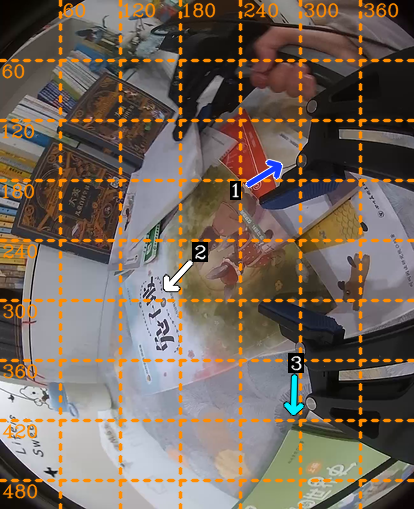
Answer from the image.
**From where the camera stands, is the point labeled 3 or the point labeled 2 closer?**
The point labeled 3.

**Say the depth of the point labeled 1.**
About 6.0 inches.

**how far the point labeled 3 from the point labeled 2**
About 6.7 inches.

